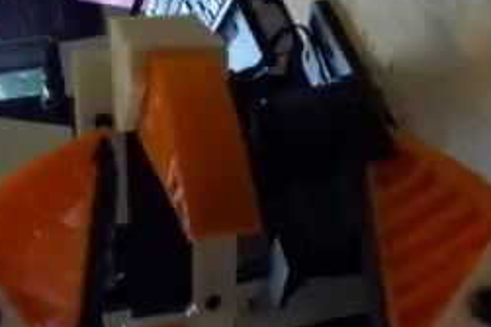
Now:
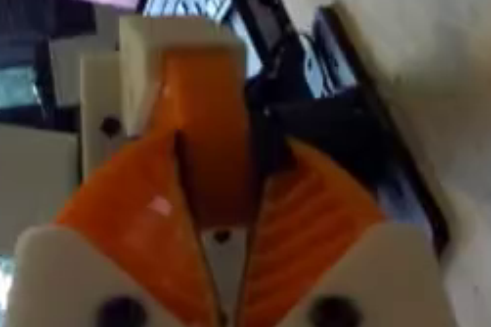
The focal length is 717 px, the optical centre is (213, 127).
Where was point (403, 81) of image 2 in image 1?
[396, 68]
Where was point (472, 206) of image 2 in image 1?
hidden
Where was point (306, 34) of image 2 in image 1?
[303, 26]
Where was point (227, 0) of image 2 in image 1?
out of view
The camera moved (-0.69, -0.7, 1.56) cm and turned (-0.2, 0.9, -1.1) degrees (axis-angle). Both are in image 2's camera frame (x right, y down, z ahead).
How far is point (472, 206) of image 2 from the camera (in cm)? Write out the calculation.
Same point in image 1: hidden, so can't triangulate
Estimated depth ≈ 37.8 cm
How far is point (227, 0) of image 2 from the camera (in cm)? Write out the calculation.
Same point in image 1: out of view, so can't triangulate
Estimated depth ≈ 70.6 cm
